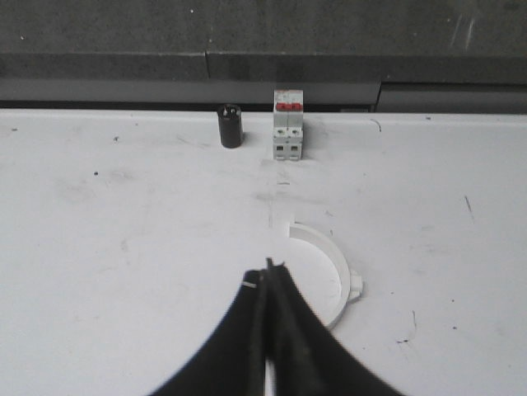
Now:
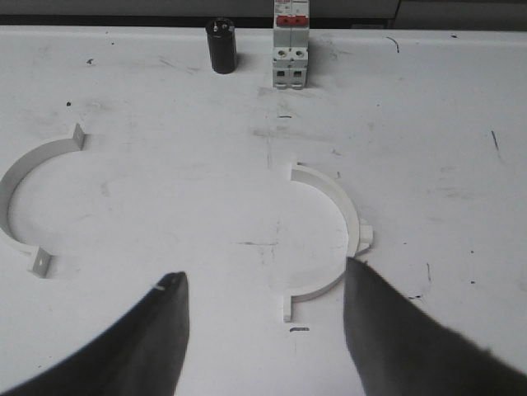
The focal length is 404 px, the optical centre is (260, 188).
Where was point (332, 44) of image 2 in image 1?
[323, 124]
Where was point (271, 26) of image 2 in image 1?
[271, 111]
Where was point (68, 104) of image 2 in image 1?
[96, 173]
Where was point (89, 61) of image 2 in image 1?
[115, 138]
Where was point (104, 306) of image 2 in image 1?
[120, 349]
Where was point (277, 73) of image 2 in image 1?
[277, 148]
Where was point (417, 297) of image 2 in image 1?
[405, 341]
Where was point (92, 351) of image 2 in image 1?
on the gripper
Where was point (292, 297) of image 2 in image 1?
hidden
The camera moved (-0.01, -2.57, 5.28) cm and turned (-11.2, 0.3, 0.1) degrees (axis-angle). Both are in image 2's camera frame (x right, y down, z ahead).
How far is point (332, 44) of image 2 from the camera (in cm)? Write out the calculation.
In image 1: (323, 124)
Lens distortion: small
With the camera's turn undone = (323, 124) rotated by (11.2, -0.3, -0.1) degrees = (324, 39)
Parallax in x = 324 - 332 = -8 px, too small to triangulate
Depth: about 48.0 cm
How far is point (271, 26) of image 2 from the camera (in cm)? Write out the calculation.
In image 1: (271, 111)
Lens distortion: small
With the camera's turn undone = (271, 111) rotated by (11.2, -0.3, -0.1) degrees = (269, 25)
Parallax in x = 269 - 271 = -2 px, too small to triangulate
Depth: about 50.9 cm
